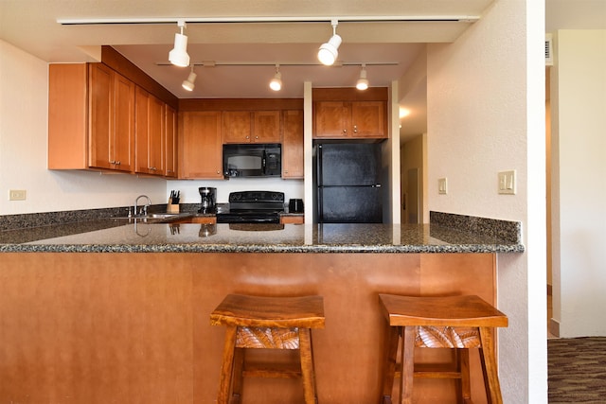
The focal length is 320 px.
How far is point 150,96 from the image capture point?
3.13 meters

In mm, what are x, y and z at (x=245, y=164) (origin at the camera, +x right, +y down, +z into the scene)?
(-684, -452, 3783)

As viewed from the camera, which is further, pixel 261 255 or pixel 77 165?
pixel 77 165

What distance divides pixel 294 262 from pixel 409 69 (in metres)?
2.34

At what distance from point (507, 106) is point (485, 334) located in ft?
2.99

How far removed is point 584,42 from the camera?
2432 mm

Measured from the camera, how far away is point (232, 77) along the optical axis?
10.2 feet

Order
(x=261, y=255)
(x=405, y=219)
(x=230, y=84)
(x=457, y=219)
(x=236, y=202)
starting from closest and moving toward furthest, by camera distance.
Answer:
(x=261, y=255)
(x=457, y=219)
(x=230, y=84)
(x=236, y=202)
(x=405, y=219)

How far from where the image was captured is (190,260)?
1.43 meters

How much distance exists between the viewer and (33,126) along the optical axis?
210 cm

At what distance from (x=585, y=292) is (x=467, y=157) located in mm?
1764

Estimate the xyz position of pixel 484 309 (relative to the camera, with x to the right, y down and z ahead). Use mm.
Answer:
(655, 390, 1146)

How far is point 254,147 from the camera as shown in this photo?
3787mm

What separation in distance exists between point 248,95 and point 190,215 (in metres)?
1.53

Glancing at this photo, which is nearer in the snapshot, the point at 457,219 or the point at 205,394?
the point at 205,394

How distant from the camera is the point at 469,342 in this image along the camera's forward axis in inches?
44.3

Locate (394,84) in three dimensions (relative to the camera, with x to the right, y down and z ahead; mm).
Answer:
(953, -1225, 3309)

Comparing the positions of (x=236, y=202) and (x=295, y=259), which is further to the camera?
(x=236, y=202)

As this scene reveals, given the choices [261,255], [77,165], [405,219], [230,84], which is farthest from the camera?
[405,219]

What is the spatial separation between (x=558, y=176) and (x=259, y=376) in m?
2.59

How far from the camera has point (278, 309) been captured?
46.1 inches

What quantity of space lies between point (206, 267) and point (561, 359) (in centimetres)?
239

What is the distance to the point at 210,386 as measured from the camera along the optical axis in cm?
145
